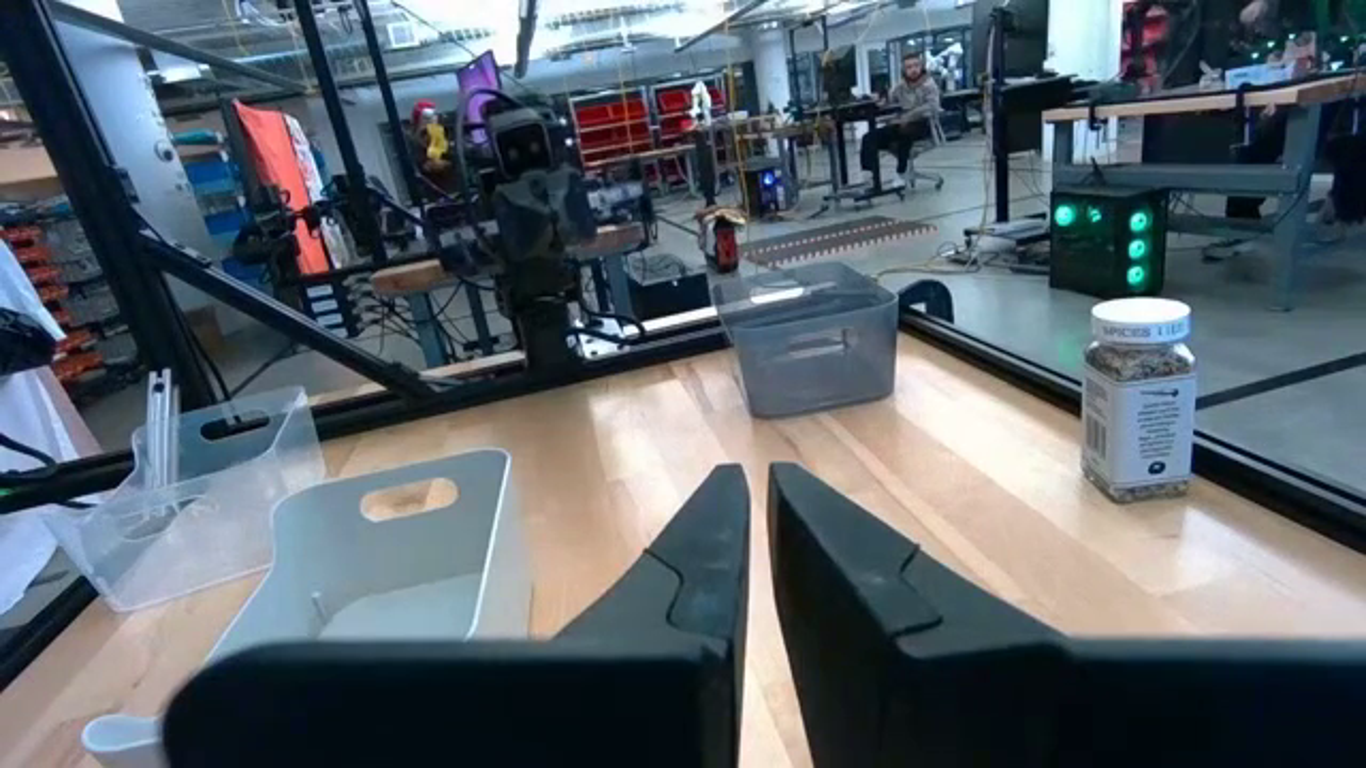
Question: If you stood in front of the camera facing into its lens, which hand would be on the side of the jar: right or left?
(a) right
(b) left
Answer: b

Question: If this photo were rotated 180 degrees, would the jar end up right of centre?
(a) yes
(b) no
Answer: b

